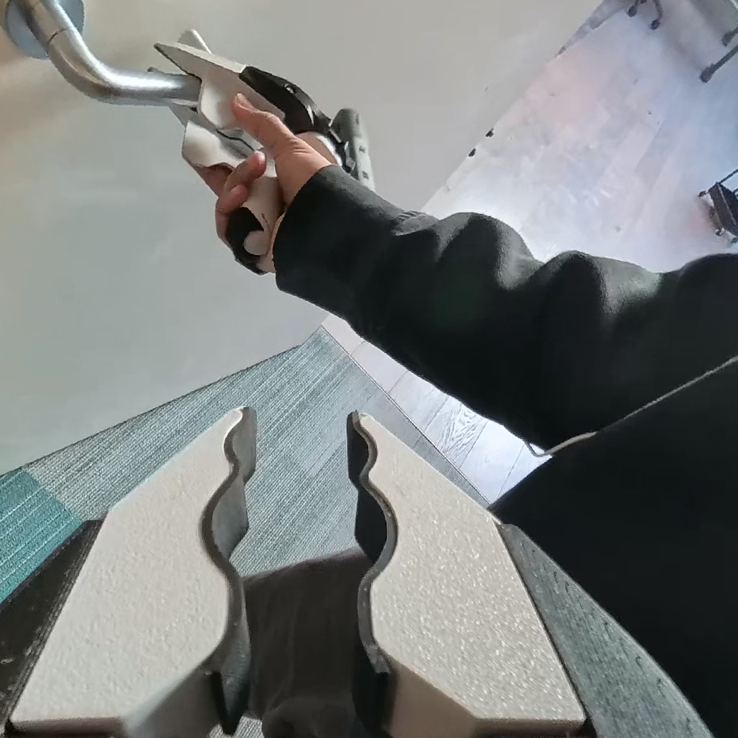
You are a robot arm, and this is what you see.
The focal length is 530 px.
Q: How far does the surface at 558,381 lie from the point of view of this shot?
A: Roughly 34.3 cm.
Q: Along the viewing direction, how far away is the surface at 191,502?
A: Roughly 9.3 cm.
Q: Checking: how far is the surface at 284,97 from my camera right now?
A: Roughly 43.4 cm.
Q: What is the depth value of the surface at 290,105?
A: Roughly 43.5 cm.
